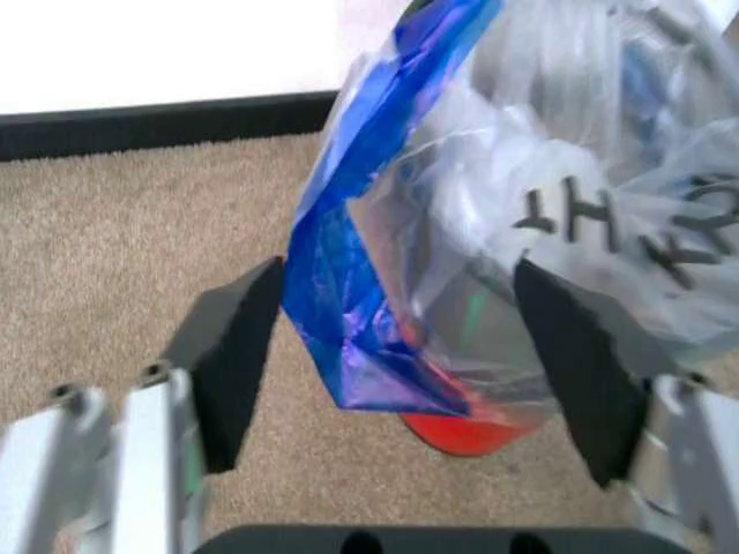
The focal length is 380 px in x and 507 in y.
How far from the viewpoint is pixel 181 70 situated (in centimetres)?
44.8

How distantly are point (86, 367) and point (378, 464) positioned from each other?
0.305 m

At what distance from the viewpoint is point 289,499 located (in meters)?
0.355

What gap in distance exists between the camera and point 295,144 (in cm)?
53.5

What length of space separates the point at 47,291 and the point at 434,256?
1.447 feet

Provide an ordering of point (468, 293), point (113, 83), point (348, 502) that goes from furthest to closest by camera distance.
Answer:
1. point (113, 83)
2. point (348, 502)
3. point (468, 293)

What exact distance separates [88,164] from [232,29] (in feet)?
0.767

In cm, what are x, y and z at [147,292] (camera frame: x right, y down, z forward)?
(-25.1, 1.3, 42.1)

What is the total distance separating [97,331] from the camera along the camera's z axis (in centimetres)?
39.5

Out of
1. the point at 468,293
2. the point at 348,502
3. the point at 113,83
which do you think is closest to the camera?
the point at 468,293

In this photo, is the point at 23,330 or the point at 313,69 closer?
the point at 23,330

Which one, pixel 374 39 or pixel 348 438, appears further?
pixel 374 39

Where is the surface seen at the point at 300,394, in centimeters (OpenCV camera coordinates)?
(-7.3, 9.3, 39.6)

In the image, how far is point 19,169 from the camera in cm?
46.3

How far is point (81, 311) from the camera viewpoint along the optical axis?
15.80 inches

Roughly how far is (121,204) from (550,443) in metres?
0.542

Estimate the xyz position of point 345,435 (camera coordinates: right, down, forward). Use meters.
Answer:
(-0.025, 0.122, 0.386)

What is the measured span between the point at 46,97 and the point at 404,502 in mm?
522

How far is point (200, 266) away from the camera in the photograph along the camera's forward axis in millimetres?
443

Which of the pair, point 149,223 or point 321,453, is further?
point 149,223

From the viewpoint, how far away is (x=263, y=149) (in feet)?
1.723

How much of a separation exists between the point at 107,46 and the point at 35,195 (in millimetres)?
169

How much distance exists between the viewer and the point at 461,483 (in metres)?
0.379
